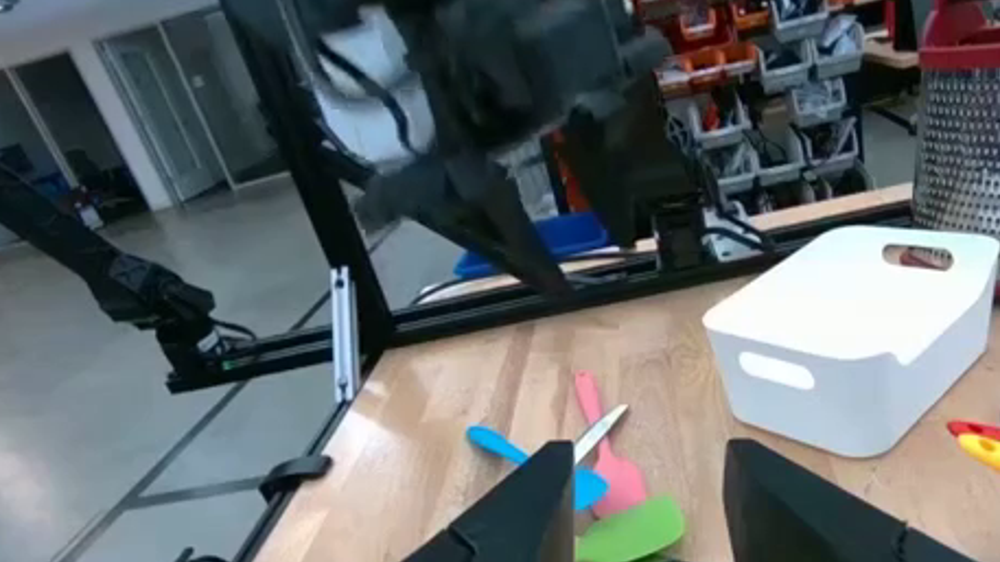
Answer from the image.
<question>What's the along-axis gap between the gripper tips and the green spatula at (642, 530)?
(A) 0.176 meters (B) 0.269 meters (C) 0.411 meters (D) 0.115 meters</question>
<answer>(B)</answer>
